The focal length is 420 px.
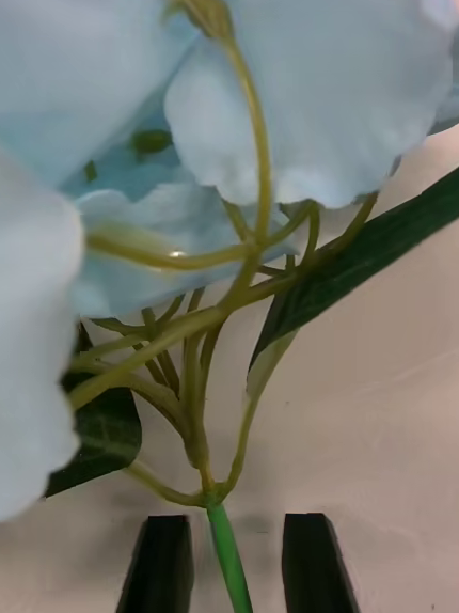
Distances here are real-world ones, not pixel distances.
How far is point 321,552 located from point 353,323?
5.7 cm

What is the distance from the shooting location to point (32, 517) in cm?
10.5

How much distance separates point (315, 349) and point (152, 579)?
2.56 inches

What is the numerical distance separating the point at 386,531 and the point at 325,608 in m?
0.048

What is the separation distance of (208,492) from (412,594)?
2.83 inches

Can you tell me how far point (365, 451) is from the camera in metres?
0.111

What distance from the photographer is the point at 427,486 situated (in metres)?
0.112

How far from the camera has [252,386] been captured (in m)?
0.110

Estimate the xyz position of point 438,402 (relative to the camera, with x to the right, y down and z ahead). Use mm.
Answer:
(57, 26, 113)

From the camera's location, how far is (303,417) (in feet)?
0.364

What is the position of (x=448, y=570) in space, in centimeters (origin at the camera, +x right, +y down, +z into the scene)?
(6.0, 7.2, 11.1)

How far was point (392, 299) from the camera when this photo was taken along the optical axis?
0.114 metres

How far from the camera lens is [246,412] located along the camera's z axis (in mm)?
110

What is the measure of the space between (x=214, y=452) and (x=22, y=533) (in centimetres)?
5.3

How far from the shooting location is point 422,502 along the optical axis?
0.112 metres

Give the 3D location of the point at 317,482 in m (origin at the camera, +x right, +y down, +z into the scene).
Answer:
(0.023, 0.047, 0.110)

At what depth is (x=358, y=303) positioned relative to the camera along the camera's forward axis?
0.373 feet
